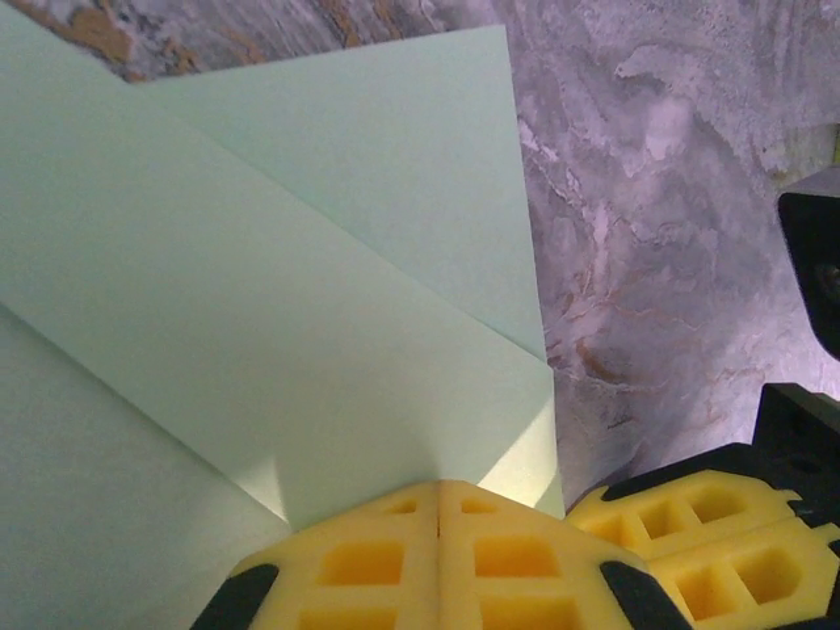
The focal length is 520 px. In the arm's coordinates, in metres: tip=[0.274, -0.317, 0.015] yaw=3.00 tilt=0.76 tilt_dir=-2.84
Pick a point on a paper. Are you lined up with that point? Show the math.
Paper: at (278, 347)
Where the gripper would land if lowered straight down: (427, 505)
Gap right in the picture ≈ -0.027 m
Gap up in the picture ≈ 0.035 m
Picture right, in the arm's axes = (cos(yaw), sin(yaw)) = (cos(3.00), sin(3.00)) = (-0.990, 0.141)
Picture up, in the arm's axes = (-sin(yaw), cos(yaw)) = (-0.141, -0.990)
Move = gap right × picture right + gap up × picture up = -0.027 × (-0.990, 0.141) + 0.035 × (-0.141, -0.990) = (0.022, -0.038) m
New position = tip + move = (0.274, -0.317) + (0.022, -0.038) = (0.296, -0.355) m
Length of the move = √(0.022² + (-0.038)²) = 0.044 m
Lined up (within 0.02 m)? 0.044 ≥ 0.02, so no
